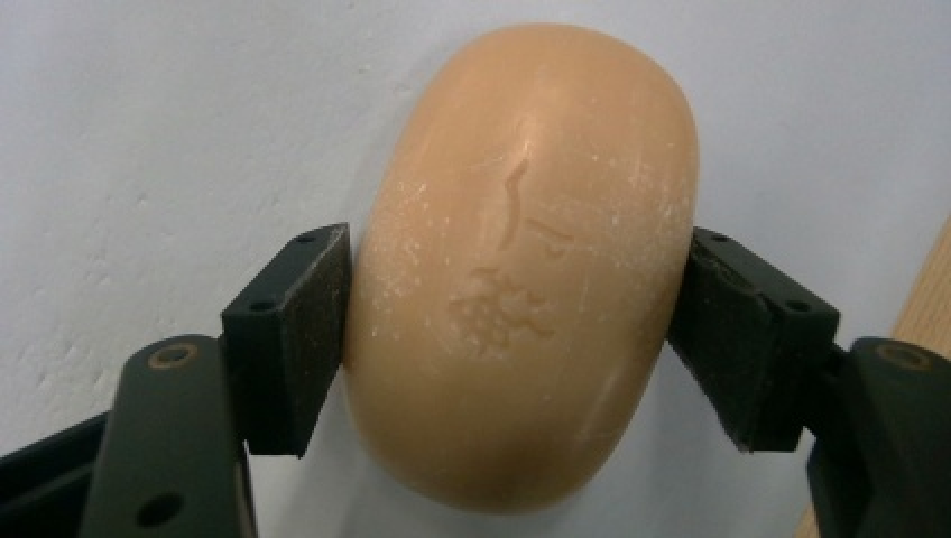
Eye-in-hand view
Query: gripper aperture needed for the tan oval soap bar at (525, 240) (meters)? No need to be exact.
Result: 0.05 m
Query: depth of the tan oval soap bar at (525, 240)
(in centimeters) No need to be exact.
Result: 8 cm
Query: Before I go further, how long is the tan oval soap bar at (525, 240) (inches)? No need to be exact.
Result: 3 in
